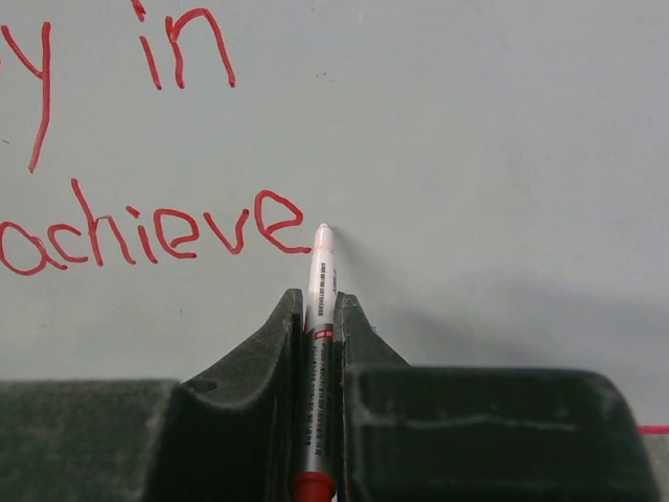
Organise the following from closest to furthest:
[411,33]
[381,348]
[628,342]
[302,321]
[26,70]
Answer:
1. [381,348]
2. [302,321]
3. [411,33]
4. [26,70]
5. [628,342]

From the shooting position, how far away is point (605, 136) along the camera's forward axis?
177 millimetres

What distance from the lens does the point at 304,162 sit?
0.636 feet

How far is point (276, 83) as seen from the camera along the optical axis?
180 mm

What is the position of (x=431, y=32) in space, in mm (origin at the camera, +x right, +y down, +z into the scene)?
(36, -81, 166)

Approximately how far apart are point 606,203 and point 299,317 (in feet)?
0.471

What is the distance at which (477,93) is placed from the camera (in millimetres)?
174

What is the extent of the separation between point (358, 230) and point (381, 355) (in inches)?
4.57

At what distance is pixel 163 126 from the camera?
19.3 centimetres

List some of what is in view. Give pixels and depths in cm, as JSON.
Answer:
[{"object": "marker", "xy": [319, 274], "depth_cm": 16.1}, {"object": "whiteboard", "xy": [520, 136], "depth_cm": 18.0}]

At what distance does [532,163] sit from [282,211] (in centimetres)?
10.8

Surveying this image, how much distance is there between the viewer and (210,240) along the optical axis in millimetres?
213

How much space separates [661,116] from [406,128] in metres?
0.099

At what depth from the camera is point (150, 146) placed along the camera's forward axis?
198 millimetres

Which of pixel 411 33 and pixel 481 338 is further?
pixel 481 338

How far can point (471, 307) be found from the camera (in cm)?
22.0

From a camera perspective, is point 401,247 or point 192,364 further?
point 192,364

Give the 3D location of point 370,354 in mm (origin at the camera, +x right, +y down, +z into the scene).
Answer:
(8, 21, 95)
